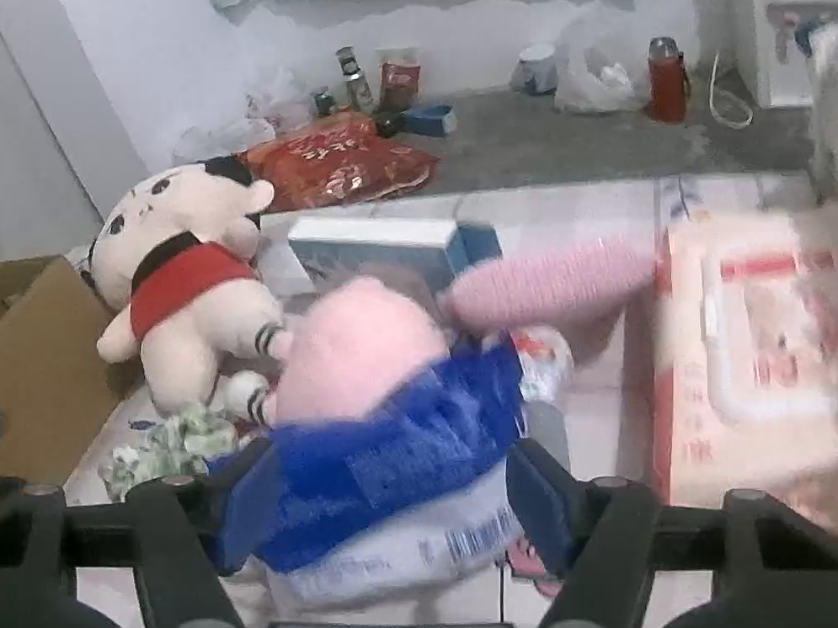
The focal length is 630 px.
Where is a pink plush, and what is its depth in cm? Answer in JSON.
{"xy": [557, 288], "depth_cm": 30.5}
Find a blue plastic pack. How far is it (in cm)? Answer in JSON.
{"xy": [328, 481], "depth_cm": 24.3}
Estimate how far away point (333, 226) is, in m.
0.408
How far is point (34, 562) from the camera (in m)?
0.072
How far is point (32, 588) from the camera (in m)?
0.064
